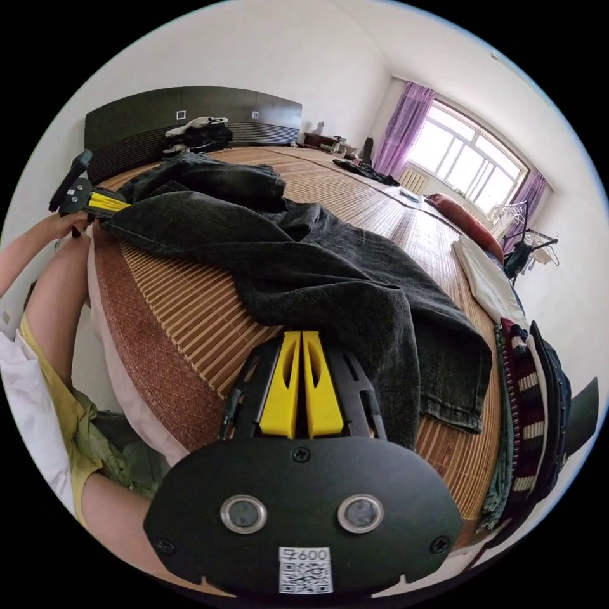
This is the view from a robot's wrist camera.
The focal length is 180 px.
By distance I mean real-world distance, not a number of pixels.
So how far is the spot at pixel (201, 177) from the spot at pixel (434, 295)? 507 millimeters
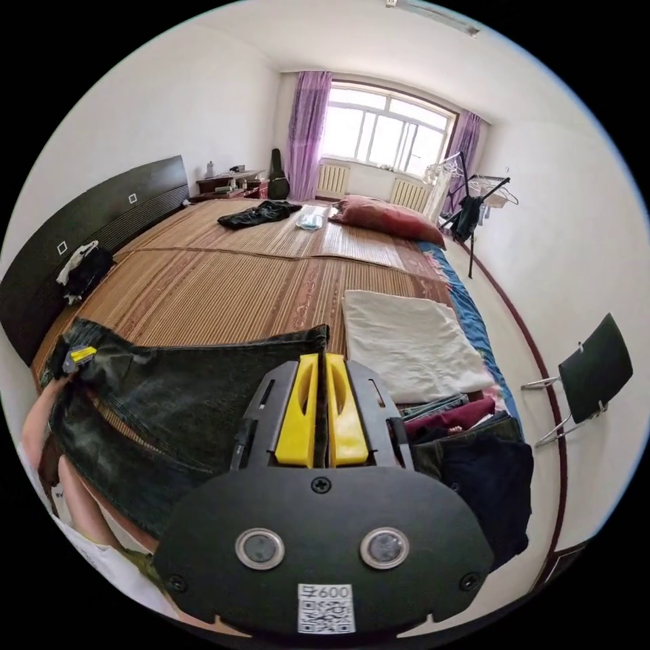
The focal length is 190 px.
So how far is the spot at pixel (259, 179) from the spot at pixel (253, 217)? 1903 millimeters
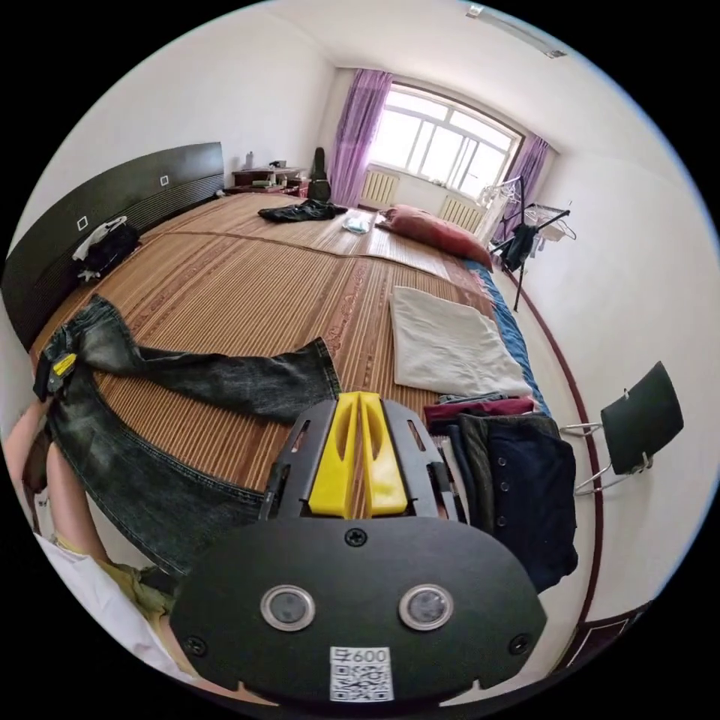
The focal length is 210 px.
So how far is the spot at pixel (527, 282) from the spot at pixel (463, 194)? 1993 millimeters
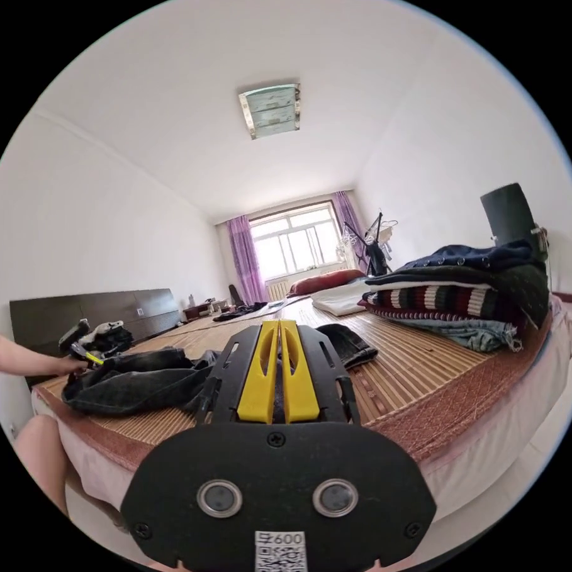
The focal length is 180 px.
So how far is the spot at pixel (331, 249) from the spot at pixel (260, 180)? 2690 millimeters
